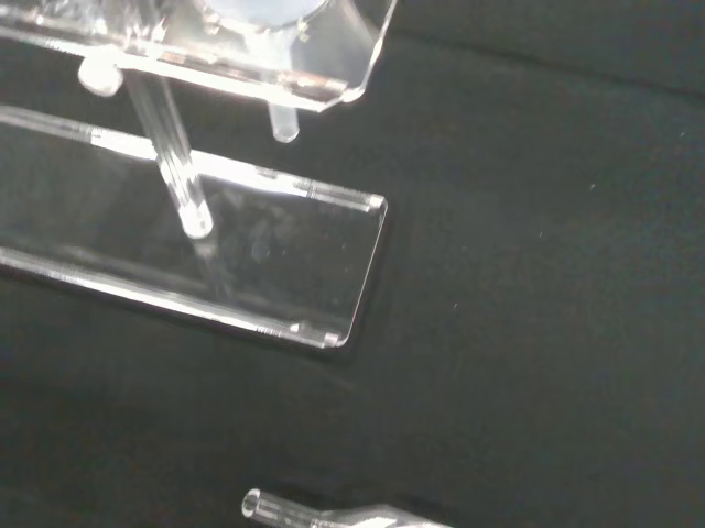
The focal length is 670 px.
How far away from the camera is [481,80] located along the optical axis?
1.478 feet

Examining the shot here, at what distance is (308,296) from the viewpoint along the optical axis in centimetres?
36.9

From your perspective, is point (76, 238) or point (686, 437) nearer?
point (686, 437)

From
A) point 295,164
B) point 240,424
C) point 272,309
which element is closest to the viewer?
point 240,424

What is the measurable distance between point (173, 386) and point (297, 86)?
0.642ft

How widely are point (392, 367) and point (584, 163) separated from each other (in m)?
0.183

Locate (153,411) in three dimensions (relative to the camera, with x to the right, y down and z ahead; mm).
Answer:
(-101, 73, 337)

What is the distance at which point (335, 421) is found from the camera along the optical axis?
338mm

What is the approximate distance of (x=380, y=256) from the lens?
38.4 cm

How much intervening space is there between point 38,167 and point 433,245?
0.238 metres

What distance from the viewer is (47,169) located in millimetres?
402

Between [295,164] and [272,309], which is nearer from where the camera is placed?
[272,309]

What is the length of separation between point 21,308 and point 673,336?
1.147ft

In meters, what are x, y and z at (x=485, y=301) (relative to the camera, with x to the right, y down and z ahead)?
(0.072, 0.020, 0.373)

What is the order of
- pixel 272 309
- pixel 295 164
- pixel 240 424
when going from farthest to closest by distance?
pixel 295 164 → pixel 272 309 → pixel 240 424

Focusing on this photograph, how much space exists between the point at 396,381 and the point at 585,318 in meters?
0.111

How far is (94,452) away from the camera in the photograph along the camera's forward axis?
327 millimetres

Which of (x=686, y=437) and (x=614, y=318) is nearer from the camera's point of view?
(x=686, y=437)

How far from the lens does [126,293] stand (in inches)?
14.41

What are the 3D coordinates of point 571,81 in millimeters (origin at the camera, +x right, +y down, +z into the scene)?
(144, -123, 453)

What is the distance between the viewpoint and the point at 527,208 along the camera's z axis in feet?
1.323

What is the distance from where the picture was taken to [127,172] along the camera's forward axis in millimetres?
403

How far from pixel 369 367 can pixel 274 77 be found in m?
0.186
